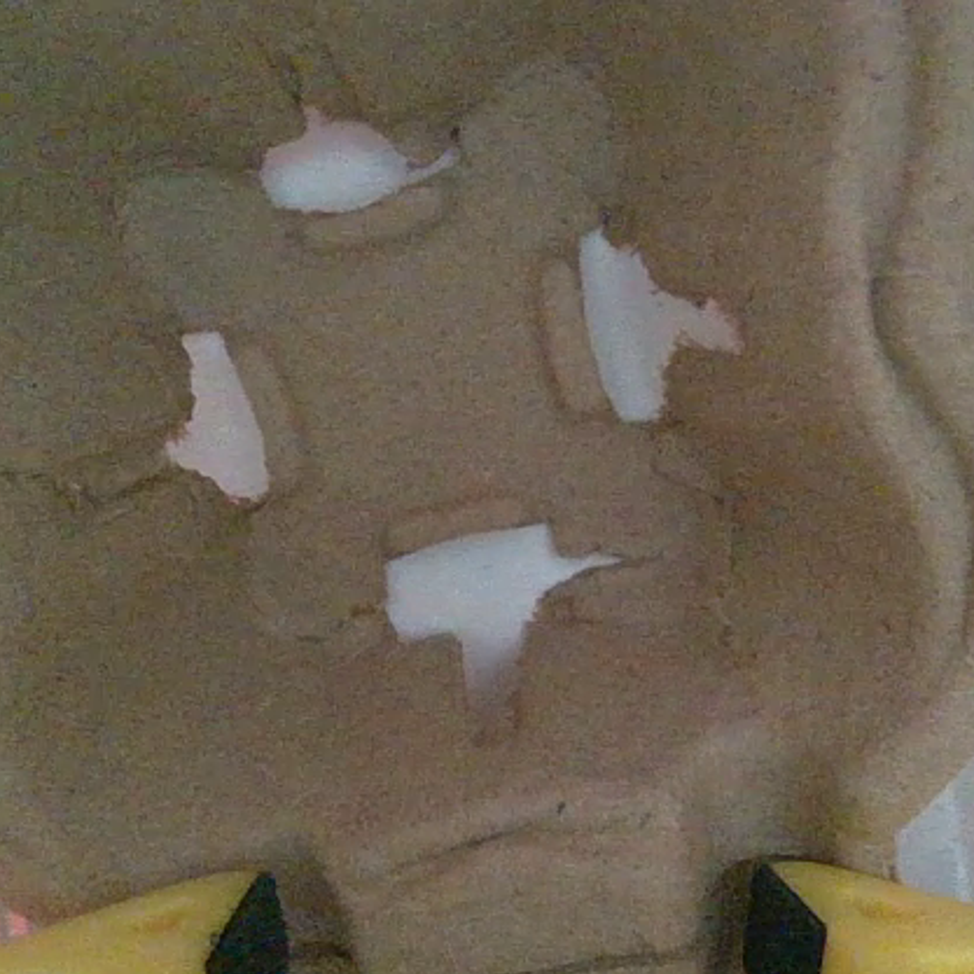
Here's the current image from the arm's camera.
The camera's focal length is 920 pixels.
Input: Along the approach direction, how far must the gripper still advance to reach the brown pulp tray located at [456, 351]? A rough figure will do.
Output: 4 cm more.
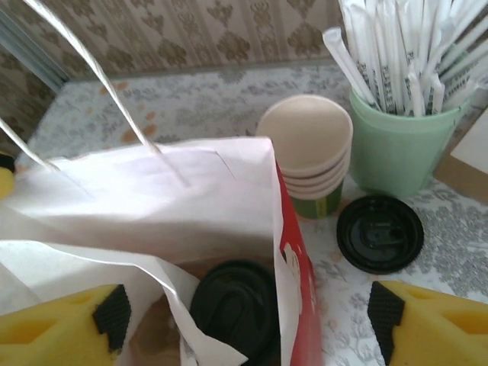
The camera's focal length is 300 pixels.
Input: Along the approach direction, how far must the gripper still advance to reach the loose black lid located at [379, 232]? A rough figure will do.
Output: 22 cm more.
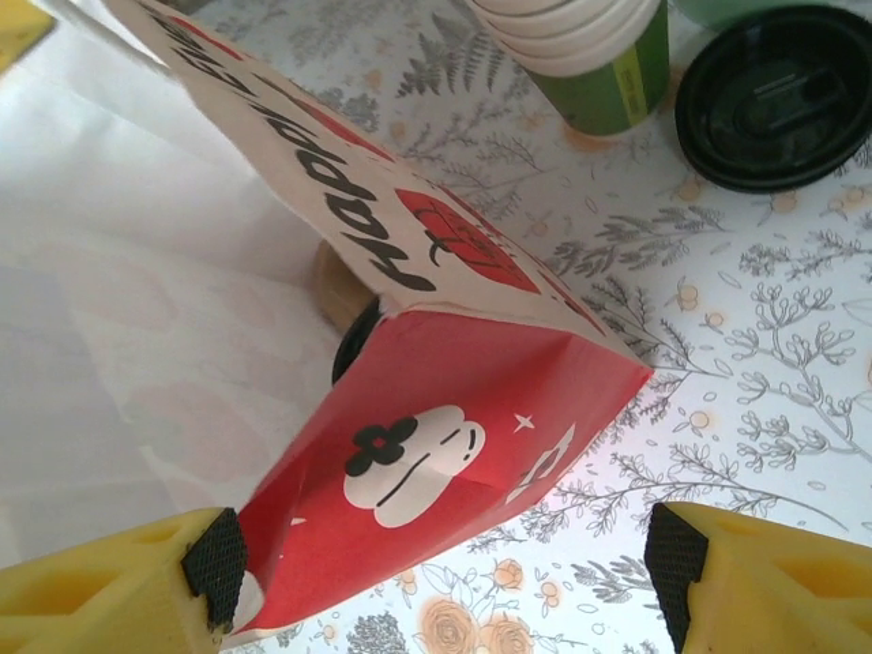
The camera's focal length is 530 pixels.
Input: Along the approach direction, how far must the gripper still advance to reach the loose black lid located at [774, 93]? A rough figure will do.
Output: 23 cm more.
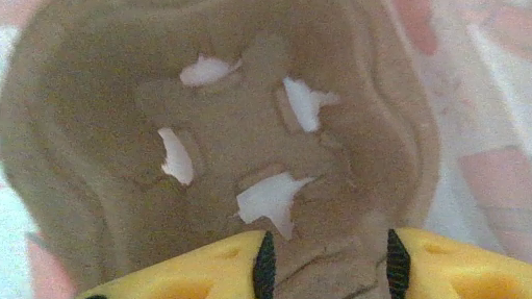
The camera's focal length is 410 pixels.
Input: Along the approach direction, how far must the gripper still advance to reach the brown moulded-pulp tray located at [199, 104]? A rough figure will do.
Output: 8 cm more.
